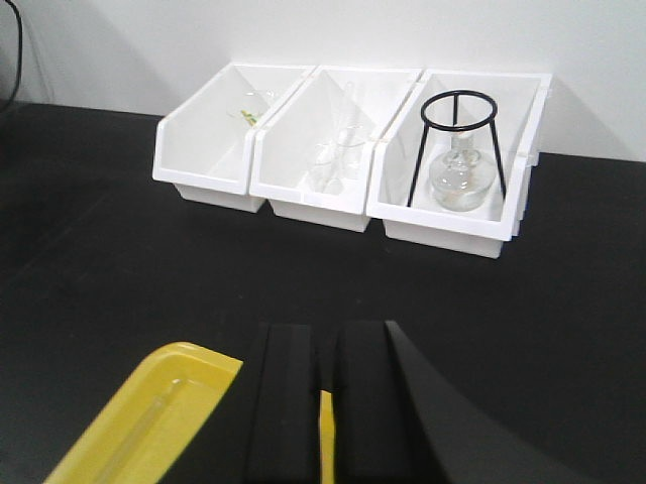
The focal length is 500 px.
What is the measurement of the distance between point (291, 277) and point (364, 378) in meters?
0.486

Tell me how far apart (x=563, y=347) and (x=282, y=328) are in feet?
1.395

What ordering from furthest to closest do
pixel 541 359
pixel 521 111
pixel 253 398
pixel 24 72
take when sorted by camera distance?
pixel 24 72, pixel 521 111, pixel 541 359, pixel 253 398

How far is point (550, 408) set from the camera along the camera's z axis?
419 millimetres

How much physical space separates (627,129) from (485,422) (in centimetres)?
64.4

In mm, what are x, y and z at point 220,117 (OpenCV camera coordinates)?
(-156, -165, 758)

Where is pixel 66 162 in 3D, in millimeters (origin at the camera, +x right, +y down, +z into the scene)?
(-445, -109, 869)

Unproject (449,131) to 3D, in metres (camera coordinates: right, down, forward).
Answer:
(0.132, -0.099, 0.521)

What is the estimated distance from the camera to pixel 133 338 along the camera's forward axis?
55.0 centimetres

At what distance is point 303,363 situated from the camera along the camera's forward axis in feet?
0.316

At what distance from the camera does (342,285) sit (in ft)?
1.822

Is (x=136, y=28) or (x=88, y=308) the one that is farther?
(x=136, y=28)

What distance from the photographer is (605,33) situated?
0.545 metres

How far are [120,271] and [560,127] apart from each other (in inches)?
23.14

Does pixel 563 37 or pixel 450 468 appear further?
pixel 563 37

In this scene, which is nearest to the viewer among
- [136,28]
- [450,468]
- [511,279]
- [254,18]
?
[450,468]

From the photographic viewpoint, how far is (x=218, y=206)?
27.66 inches

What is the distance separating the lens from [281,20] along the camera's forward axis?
27.65 inches

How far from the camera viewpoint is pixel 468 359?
1.525ft

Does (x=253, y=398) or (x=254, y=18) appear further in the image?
(x=254, y=18)

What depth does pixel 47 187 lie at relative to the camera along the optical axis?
0.819 m

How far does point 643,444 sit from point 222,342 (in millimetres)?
381

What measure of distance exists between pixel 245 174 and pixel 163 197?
7.47 inches
